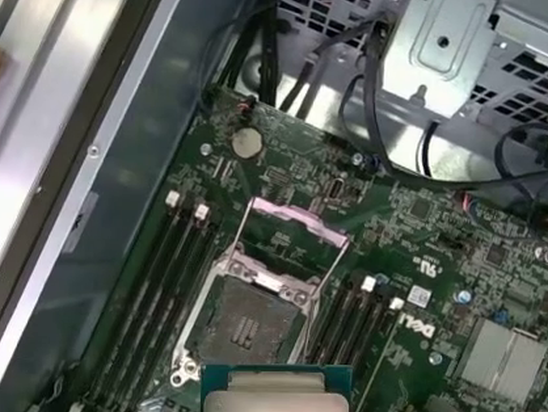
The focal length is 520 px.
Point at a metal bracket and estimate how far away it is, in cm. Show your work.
Position in the image: (445, 37)
Edges: (405, 11), (489, 48)
Size in the image = √((489 − 405)² + (48 − 11)²) = 92 px
Real size ≈ 4.7 cm
Distance from the camera = focal length × real size ÷ size in the image = 520 × 4.7 ÷ 92 = 26.6 cm
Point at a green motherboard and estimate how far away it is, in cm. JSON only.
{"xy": [281, 251], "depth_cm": 34.4}
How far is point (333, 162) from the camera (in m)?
0.347
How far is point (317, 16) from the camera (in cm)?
33.8
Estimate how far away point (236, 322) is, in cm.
34.0
